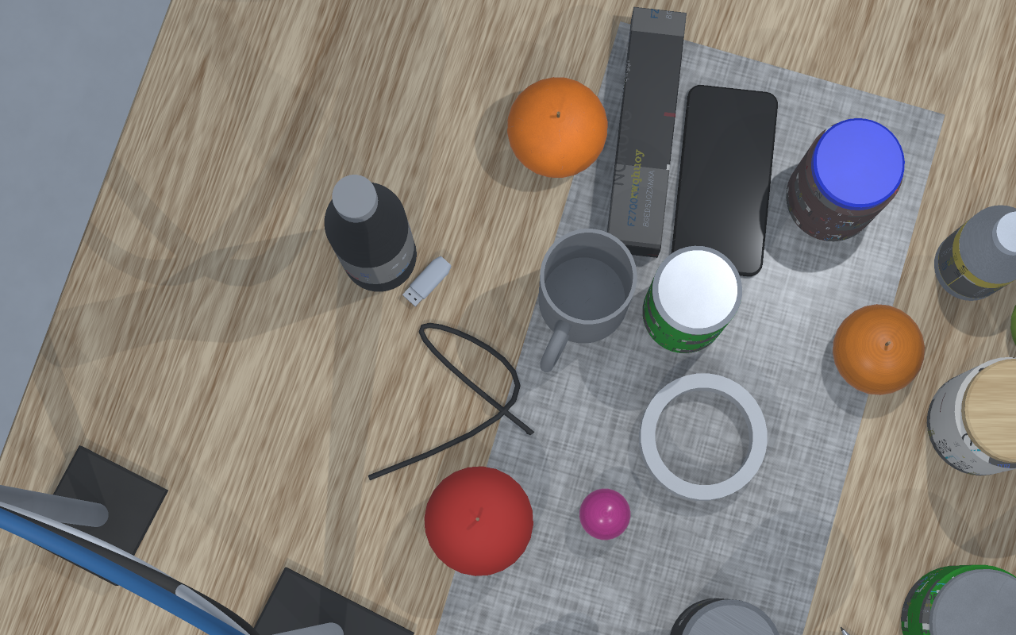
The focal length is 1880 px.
Is the bottle at (370, 234) less than 0.6 m out from the lens? Return a boolean.

false

Measure the bottle at (370, 234) to the phone at (726, 174), straight line. Answer in m. Leave out the unit.

0.33

Report the depth value at the surface at (130, 234). Answer in m. Leave out the unit.

1.51

Please give distance of the surface at (380, 244) from the surface at (767, 152). Answer in m. Leave out the unit.

0.35

Where along the depth axis is the surface at (618, 228), counting from the camera? Answer in m. Leave out the unit.

1.47

